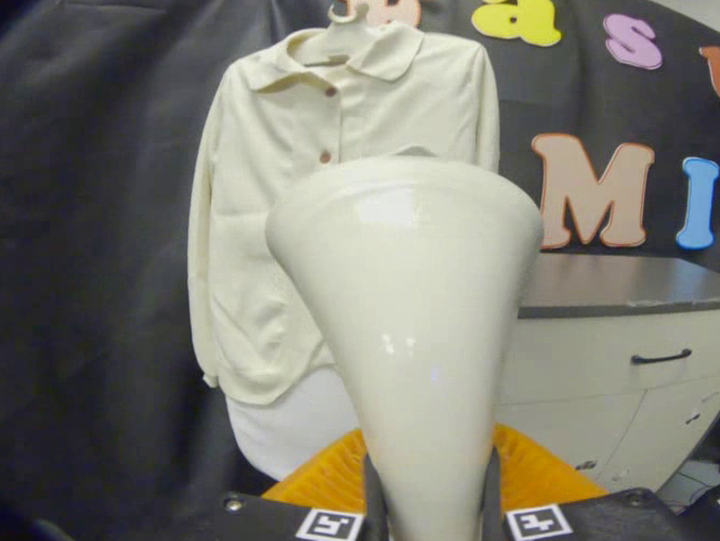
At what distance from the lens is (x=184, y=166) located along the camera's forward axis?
0.628m

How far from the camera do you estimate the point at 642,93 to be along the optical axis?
1.908 ft

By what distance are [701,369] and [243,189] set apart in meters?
0.759

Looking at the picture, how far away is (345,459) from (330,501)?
0.026 meters

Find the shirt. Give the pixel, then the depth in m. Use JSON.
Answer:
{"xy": [256, 200], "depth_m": 0.445}

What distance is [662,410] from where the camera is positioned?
0.377m

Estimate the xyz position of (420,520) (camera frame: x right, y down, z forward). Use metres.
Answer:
(0.014, 0.095, 0.089)

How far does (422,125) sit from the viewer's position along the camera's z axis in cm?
39.0

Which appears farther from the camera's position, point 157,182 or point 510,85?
point 510,85

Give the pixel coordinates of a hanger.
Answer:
(344, 13)

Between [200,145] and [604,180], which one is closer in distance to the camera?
[200,145]

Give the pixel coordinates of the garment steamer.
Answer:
(413,308)

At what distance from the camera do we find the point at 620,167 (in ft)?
2.151

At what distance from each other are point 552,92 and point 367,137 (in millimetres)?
573

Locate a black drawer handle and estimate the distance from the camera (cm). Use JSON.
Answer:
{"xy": [660, 356], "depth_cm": 35.3}

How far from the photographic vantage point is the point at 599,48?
57.3cm

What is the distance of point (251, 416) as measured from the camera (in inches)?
19.47

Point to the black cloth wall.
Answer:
(63,200)

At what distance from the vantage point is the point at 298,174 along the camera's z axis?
430 millimetres

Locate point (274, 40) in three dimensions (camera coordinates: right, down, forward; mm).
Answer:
(-272, -682, 730)

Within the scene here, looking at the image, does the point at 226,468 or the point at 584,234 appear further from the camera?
the point at 584,234
